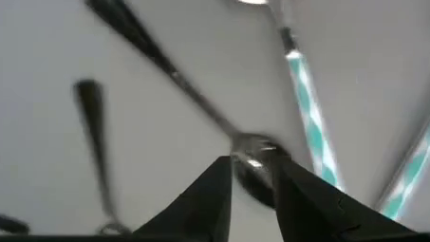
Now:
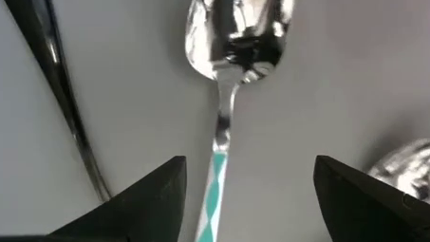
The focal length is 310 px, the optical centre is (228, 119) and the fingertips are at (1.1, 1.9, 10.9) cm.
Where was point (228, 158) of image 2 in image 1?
[304, 57]
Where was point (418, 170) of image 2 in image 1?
out of view
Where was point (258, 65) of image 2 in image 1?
out of view
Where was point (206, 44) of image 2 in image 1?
out of view
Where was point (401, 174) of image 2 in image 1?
out of view
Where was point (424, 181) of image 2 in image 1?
out of view
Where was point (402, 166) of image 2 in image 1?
out of view
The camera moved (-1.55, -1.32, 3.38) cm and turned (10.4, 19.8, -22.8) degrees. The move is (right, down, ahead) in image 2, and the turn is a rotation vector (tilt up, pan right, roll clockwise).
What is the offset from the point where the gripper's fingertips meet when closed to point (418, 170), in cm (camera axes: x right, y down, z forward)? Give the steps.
Match in image 1: out of view, so can't triangulate
Estimated depth: about 15.8 cm
Right of the camera = (x - centre x) * depth / focal length = (418 - 228) * 15.8 / 310 = 9.7 cm
Down from the camera = (y - centre y) * depth / focal length = (170 - 119) * 15.8 / 310 = 2.6 cm
Offset = (right, down, depth) - fingertips = (9.7, 2.6, 15.8) - (1.1, 1.9, 10.9) = (8.6, 0.7, 4.9) cm
If I closed now, would that point be between the fingertips? no
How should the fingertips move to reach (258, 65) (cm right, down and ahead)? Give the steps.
Match in image 1: out of view, so can't triangulate
Estimated depth: about 13.1 cm
Right of the camera = (x - centre x) * depth / focal length = (258 - 228) * 13.1 / 310 = 1.3 cm
Down from the camera = (y - centre y) * depth / focal length = (65 - 119) * 13.1 / 310 = -2.3 cm
Offset = (right, down, depth) - fingertips = (1.3, -2.3, 13.1) - (1.1, 1.9, 10.9) = (0.2, -4.2, 2.2) cm
If I closed now, would that point be between the fingertips? no
